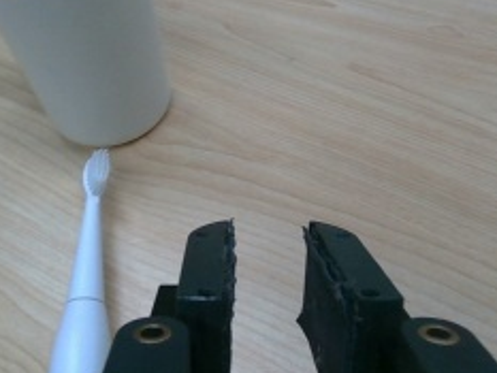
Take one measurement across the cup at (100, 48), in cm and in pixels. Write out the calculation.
True size ≈ 6.5 cm
Edge pixels: (22, 63), (158, 37)
Size in the image = √((158 − 22)² + (63 − 37)²) = 138 px
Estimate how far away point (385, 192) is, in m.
0.225
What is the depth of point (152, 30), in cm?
22.6
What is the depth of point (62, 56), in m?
0.204
